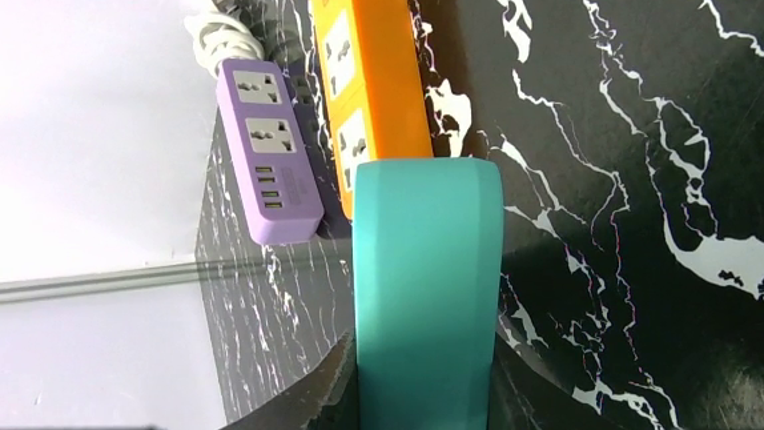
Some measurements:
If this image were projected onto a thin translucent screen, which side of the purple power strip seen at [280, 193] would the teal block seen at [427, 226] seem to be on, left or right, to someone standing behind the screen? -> left
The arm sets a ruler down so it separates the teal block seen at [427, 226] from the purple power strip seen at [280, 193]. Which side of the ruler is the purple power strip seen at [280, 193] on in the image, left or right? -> left
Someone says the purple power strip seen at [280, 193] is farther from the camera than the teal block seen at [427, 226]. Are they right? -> yes
